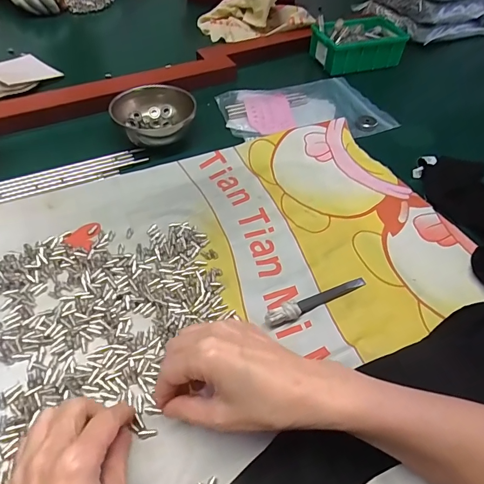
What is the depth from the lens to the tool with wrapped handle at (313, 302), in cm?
36.0
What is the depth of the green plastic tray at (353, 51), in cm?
69.2
